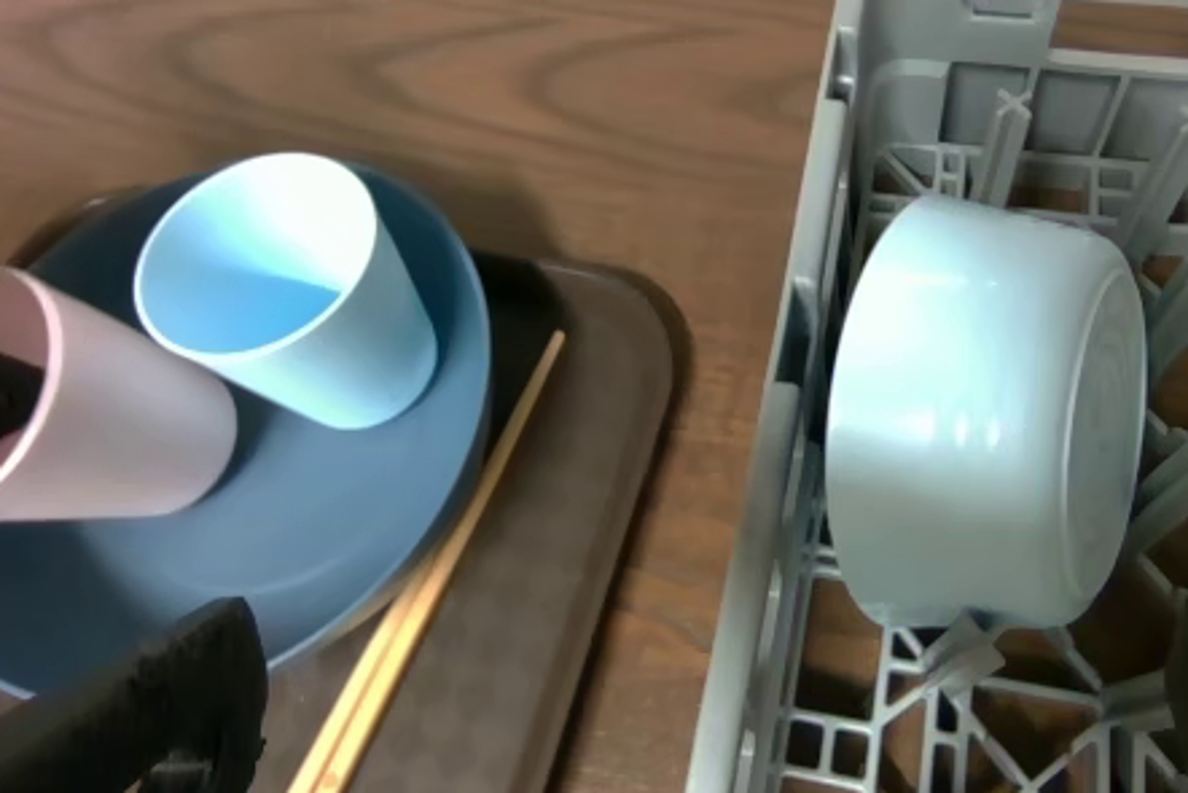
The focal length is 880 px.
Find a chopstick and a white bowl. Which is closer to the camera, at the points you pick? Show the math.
Chopstick: at (348, 729), depth ≈ 28.1 cm
White bowl: at (987, 385), depth ≈ 18.3 cm
Comparison: 18.3 < 28.1
Answer: white bowl
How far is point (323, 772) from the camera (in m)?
0.28
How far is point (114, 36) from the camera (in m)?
0.46
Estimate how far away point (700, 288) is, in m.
0.35
